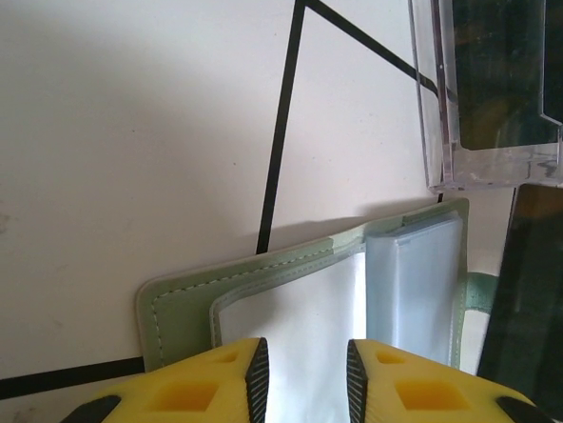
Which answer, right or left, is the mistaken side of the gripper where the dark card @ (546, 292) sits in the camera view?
left
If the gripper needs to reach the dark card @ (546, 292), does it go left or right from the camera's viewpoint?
right
